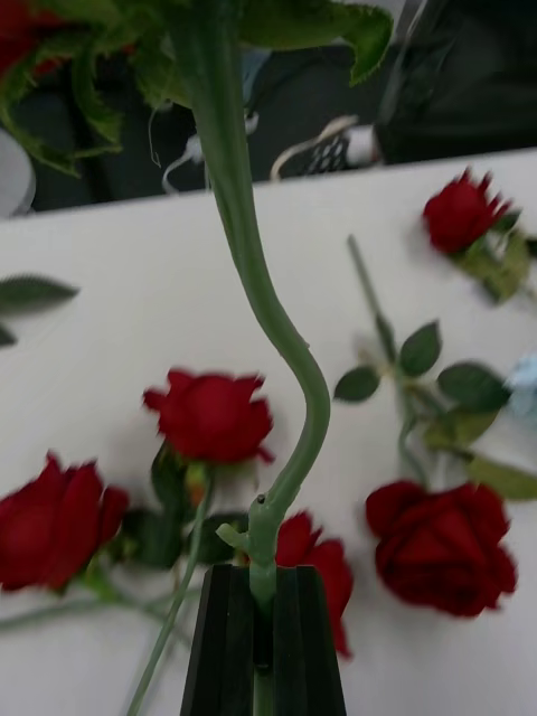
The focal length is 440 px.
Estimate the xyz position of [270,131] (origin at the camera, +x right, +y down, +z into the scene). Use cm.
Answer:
(1.6, -87.1, 167.4)

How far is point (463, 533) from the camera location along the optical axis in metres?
0.270

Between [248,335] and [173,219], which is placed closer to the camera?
[248,335]

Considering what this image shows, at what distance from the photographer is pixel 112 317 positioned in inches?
14.69

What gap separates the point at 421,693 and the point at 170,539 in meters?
0.192

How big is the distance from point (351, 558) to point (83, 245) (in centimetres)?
34.9

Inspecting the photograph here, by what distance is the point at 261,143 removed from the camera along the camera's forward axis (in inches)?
64.29

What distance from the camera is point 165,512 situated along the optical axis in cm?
29.7

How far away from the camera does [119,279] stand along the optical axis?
0.391 metres

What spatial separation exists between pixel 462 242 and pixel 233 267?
23.6cm

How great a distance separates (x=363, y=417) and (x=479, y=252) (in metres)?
0.234

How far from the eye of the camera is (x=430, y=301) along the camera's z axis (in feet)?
1.432

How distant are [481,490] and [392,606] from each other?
4.09 inches

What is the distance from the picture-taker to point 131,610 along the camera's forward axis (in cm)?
27.9

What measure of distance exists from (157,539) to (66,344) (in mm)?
173

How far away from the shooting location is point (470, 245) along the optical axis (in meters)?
0.450

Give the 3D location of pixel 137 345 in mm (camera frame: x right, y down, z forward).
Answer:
(-107, -11, 365)

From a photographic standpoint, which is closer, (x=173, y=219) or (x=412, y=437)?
(x=412, y=437)

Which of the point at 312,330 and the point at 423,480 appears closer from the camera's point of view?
the point at 423,480

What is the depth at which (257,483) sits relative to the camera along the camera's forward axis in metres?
0.329

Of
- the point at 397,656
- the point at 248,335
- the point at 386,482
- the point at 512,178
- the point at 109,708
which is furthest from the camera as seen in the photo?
the point at 512,178

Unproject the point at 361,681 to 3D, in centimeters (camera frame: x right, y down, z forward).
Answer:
(6.2, 21.0, 28.1)

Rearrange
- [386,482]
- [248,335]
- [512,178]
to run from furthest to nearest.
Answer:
[512,178] → [248,335] → [386,482]
